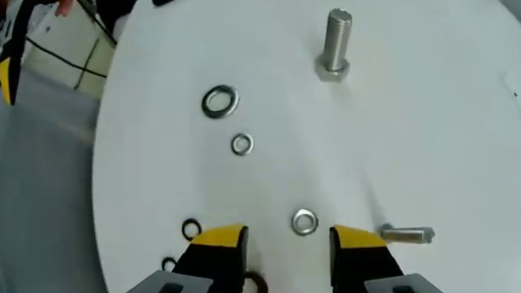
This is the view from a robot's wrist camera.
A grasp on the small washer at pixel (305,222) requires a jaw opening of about 1.9 centimetres.
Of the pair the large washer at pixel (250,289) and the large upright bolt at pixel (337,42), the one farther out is the large upright bolt.
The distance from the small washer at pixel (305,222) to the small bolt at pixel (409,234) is 7.3 centimetres.
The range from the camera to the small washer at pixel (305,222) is 14.4 centimetres.
